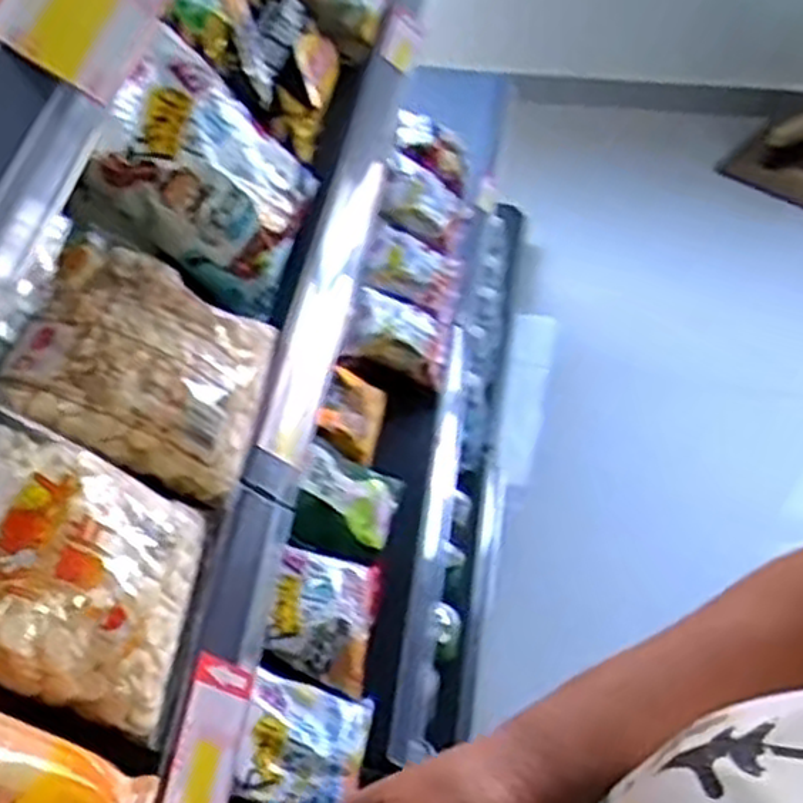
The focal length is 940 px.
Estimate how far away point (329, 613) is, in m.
1.12
